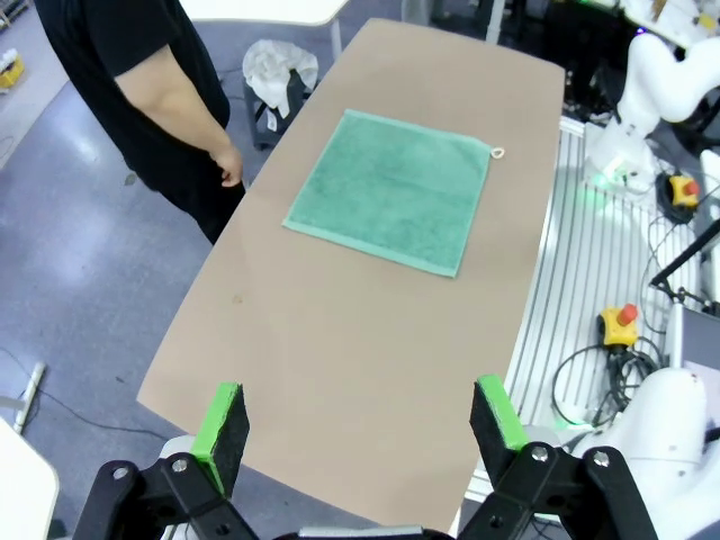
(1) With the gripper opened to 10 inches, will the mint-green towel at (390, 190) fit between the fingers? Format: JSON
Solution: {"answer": false}
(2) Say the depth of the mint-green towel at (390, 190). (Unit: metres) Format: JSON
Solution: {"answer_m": 0.806}
